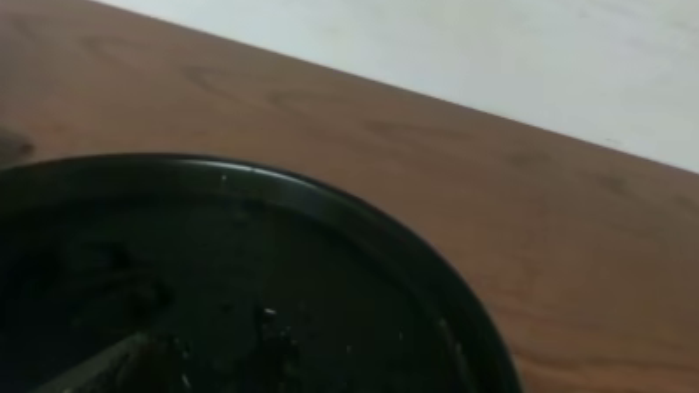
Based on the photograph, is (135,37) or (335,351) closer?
(335,351)

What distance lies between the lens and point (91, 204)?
0.375 meters

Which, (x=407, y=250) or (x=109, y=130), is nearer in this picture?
(x=407, y=250)

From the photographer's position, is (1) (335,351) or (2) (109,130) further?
(2) (109,130)

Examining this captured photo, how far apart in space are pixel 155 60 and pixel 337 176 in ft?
0.813

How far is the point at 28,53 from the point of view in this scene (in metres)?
0.548

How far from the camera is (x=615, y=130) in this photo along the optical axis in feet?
1.905

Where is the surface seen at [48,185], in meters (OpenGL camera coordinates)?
(-0.179, 0.008, -0.367)

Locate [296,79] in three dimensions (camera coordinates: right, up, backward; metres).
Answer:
(-0.052, 0.120, -0.592)

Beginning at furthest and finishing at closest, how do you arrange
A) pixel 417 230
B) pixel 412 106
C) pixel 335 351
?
pixel 412 106, pixel 417 230, pixel 335 351

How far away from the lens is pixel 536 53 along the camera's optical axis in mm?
564

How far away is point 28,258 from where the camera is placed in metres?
0.335

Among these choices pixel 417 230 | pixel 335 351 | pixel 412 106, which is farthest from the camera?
pixel 412 106

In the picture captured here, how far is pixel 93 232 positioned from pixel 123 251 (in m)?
0.024

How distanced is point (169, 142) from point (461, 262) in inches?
9.49

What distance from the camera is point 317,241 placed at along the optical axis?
37.9cm

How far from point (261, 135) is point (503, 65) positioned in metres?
0.266

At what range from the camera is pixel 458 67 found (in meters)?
0.594

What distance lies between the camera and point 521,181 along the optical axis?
49.0 cm

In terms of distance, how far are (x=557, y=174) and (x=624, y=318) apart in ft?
0.603

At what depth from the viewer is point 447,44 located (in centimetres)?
58.5

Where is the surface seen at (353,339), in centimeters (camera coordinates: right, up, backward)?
(0.3, -7.7, -31.7)

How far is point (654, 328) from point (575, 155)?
0.773 feet
